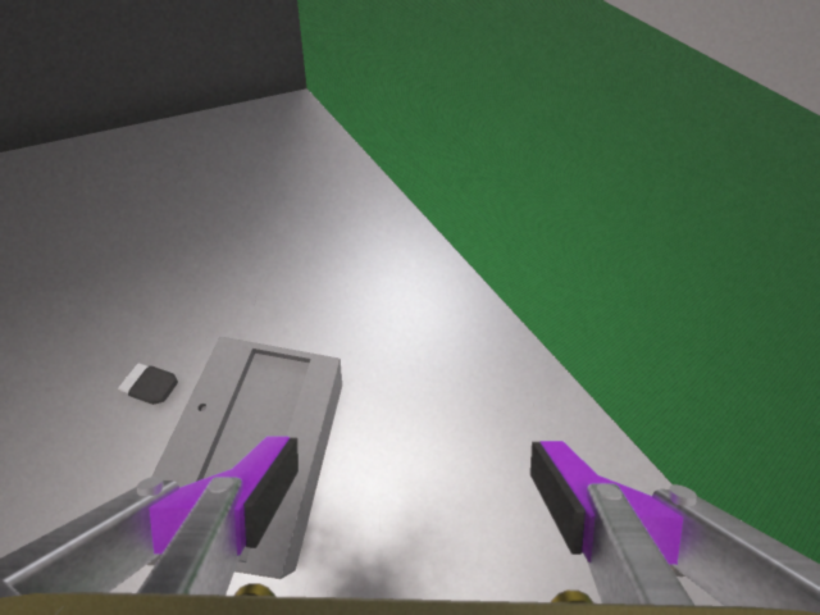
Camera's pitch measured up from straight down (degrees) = 33
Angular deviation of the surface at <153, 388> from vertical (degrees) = 88
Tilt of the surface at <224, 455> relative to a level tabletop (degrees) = 0
